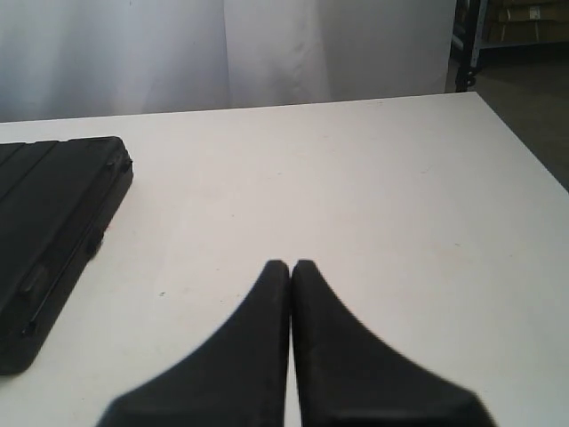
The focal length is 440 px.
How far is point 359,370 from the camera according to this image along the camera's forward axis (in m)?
0.065

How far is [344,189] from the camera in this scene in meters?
0.478

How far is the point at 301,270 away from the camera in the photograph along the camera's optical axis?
0.109 metres

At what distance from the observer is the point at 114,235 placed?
437 mm

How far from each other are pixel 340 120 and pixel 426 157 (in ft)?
0.489

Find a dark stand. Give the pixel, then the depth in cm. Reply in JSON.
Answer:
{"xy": [467, 44], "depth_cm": 85.9}

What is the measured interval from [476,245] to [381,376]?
0.363m

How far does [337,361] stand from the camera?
0.068m

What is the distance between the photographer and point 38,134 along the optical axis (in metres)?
0.648

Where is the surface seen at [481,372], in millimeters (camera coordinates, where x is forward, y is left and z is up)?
(289, -130, -116)

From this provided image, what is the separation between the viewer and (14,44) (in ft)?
2.529

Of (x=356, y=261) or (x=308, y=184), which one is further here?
(x=308, y=184)

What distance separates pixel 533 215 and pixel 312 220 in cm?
20.8

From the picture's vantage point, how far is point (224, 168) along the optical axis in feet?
1.746

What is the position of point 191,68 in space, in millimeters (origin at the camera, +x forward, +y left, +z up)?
(780, 163, 226)

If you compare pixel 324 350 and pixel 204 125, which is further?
pixel 204 125

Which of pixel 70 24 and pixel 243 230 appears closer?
pixel 243 230

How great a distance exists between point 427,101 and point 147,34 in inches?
18.87
